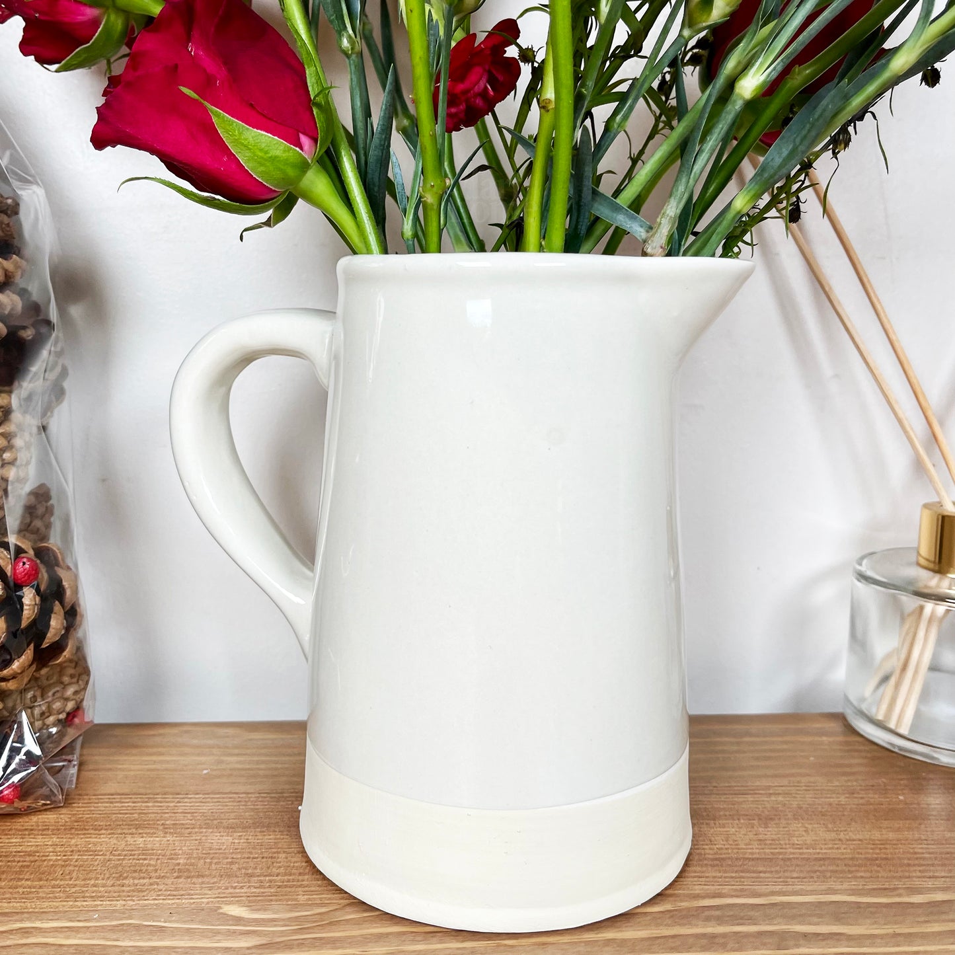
Depth-wise, of the jug rim and the jug handle, the nearer is the jug rim.
The red carnation located at x=480, y=75 sits 44.1 cm from the camera.
The range from the camera to the white ceramic jug located at x=482, y=573 is 40.9 cm.
The jug rim located at x=534, y=264 lies at a distance from the unglazed bottom band of jug located at x=496, y=852 of about 17.0 cm.
Looking through the camera, the unglazed bottom band of jug located at x=496, y=852 is about 41.6 cm away.
